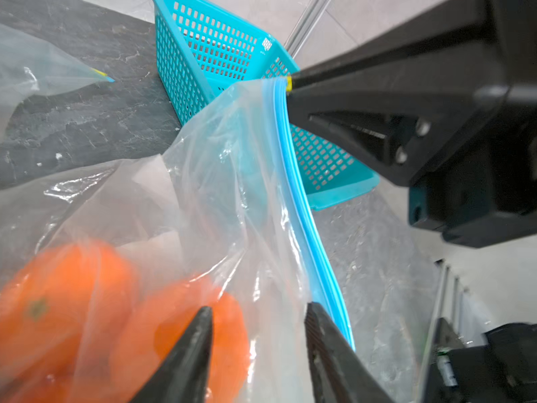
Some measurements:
forward reach from the jaw tips to the teal basket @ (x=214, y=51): 40.6 centimeters.
jaw alignment to the teal basket: Left by 8.1 centimeters, up by 11.7 centimeters.
